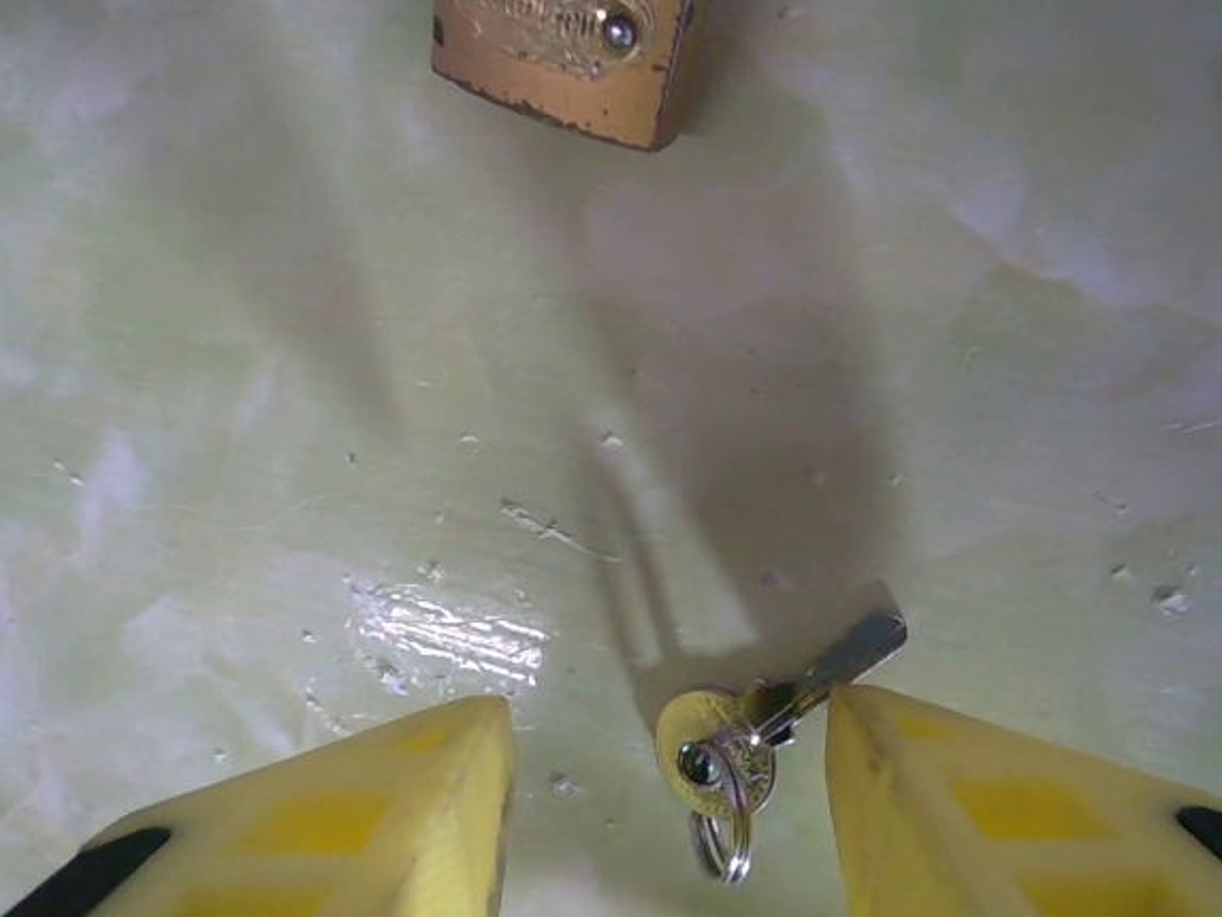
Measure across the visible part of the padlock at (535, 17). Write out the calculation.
Actual size ≈ 3.0 cm
Opposite edges: (434, 15), (703, 22)
Size in pixels = √((703 − 434)² + (22 − 15)²) = 269 px
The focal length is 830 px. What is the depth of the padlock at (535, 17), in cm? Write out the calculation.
Distance = focal length × actual size ÷ size in pixels = 830 × 3.0 ÷ 269 = 9.3 cm
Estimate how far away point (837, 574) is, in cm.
9.6
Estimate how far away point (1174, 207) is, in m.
0.086
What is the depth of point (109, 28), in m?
0.120
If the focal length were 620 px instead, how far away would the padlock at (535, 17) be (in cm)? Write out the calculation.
Distance = focal length × actual size ÷ size in pixels = 620 × 3.0 ÷ 269 = 6.9 cm
